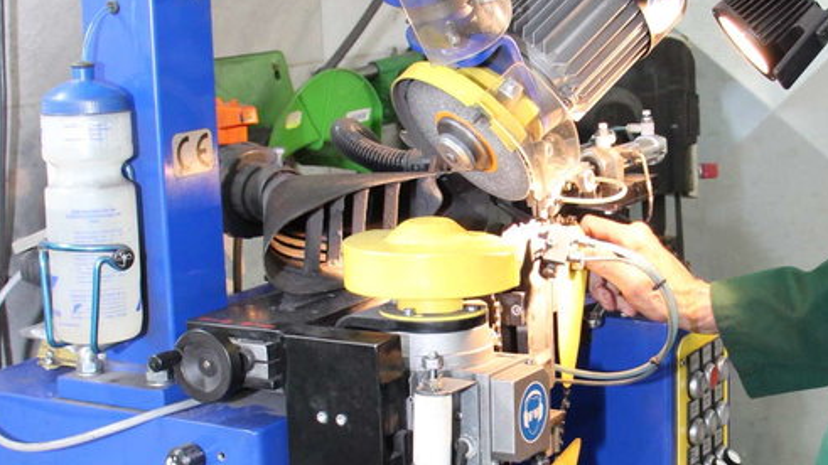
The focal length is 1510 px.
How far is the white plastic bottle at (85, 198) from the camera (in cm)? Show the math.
Endpoints: (85, 60), (97, 370)
Physical span ≈ 27.5 cm
Span in the image = √((97 − 85)² + (370 − 60)²) = 310 px
Distance = focal length × physical span / span in the image = 1510 × 27.5 / 310 = 134.0 cm
